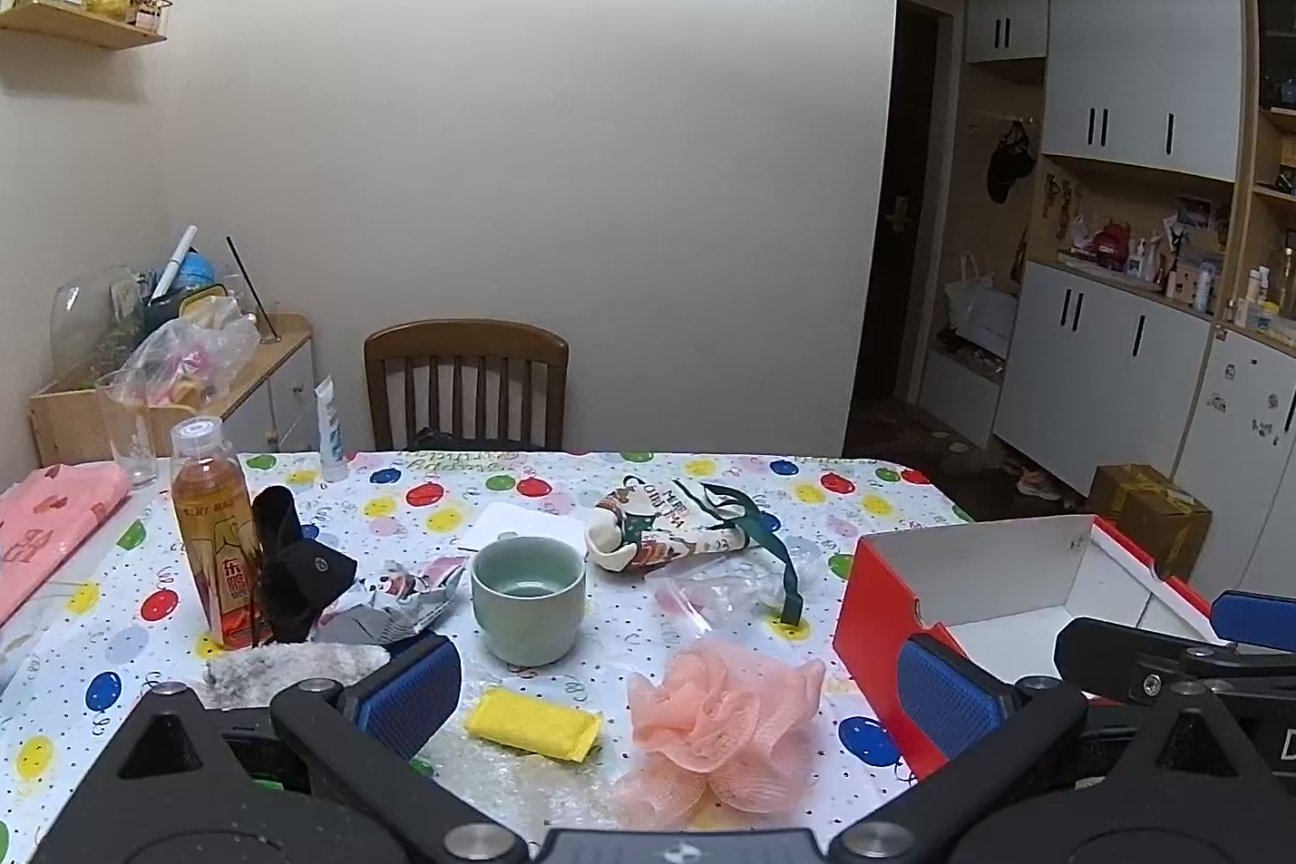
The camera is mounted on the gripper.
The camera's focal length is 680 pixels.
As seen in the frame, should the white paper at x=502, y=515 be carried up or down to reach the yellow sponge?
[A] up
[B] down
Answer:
[B]
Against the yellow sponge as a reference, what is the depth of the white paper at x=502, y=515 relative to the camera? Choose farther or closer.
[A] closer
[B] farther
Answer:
[B]
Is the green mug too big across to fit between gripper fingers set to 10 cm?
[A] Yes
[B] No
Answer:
[B]
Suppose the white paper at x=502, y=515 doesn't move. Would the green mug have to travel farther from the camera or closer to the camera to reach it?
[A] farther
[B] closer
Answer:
[A]
